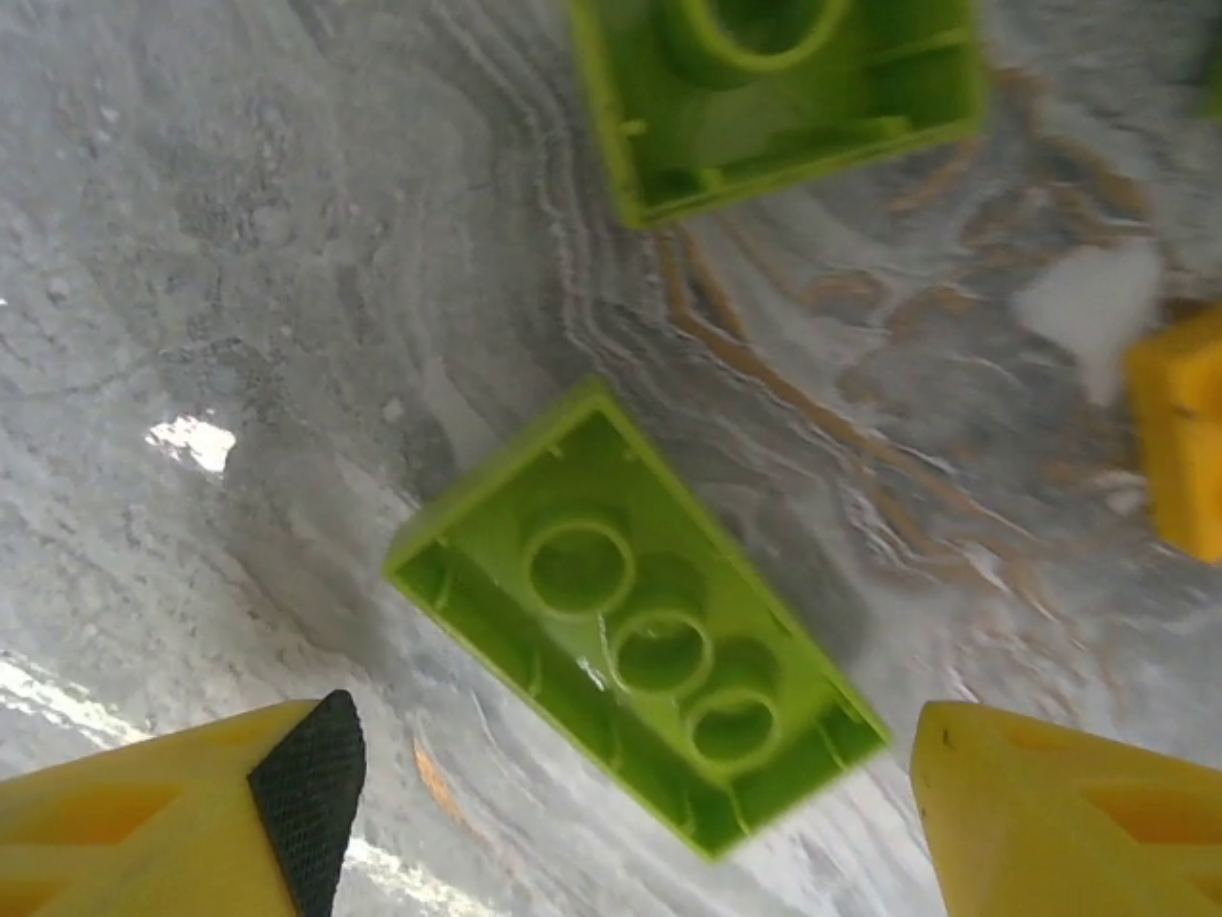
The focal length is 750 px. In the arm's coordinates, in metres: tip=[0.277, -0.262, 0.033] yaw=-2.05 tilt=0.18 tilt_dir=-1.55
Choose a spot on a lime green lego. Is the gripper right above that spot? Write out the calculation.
Lime green lego: pixel (569, 562)
Going straight down, the gripper lands at: (622, 707)
Error right in the picture: about -0.006 m
Error up in the picture: about 0.023 m
Picture right, in the arm's axes = (cos(yaw), sin(yaw)) = (cos(-2.05), sin(-2.05)) = (-0.461, -0.887)
Picture up, in the arm's axes = (-sin(yaw), cos(yaw)) = (0.887, -0.461)
Move = error right * picture right + error up * picture up = -0.006 * (-0.461, -0.887) + 0.023 * (0.887, -0.461) = (0.023, -0.005) m
Target = tip + move = (0.277, -0.262) + (0.023, -0.005) = (0.300, -0.267) m
Length of the move = sqrt(0.023^2 + (-0.005)^2) = 0.024 m
Lined up (within 0.02 m)? 0.024 >= 0.02, so no
